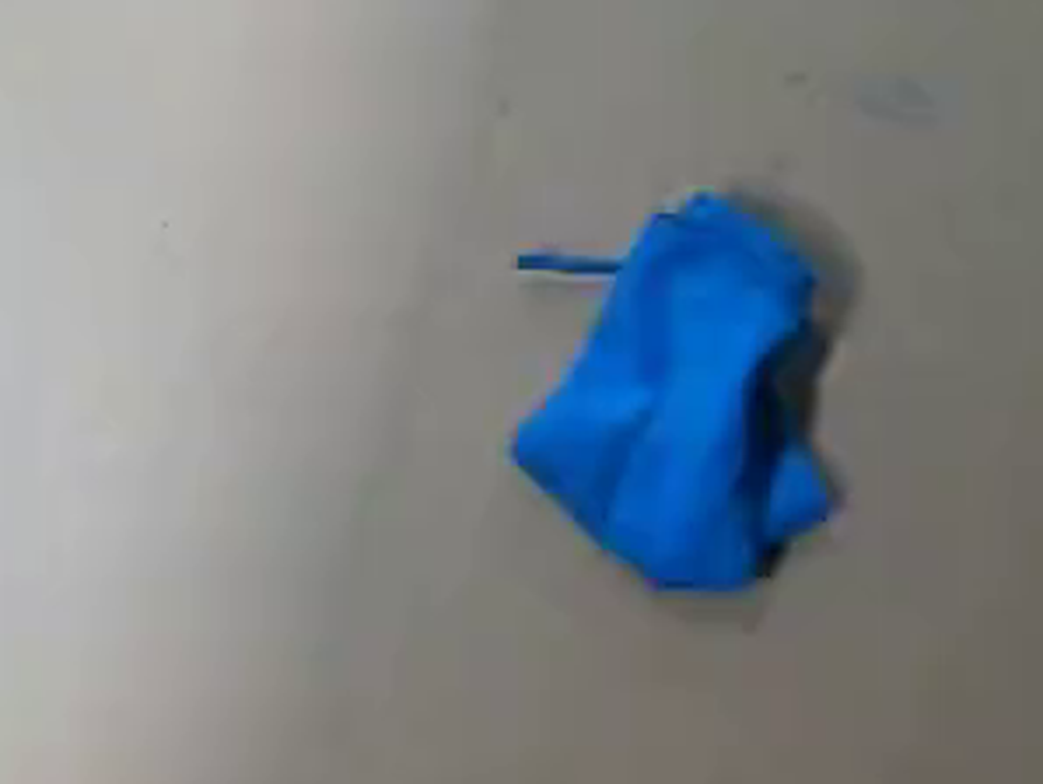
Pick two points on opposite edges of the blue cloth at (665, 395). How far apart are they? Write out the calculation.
Physical size ≈ 15.4 cm
Edge pixels: (651, 218), (680, 585)
Apparent size = √((680 - 651)² + (585 - 218)²) = 368 px
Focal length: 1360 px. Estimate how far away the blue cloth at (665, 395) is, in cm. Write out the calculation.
Distance from the camera = focal length · physical size / apparent size = 1360 · 15.4 / 368 = 56.9 cm
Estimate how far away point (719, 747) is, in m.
0.624
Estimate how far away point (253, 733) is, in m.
0.642
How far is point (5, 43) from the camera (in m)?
0.589
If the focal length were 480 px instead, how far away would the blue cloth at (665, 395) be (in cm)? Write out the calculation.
Distance from the camera = focal length · physical size / apparent size = 480 · 15.4 / 368 = 20.1 cm
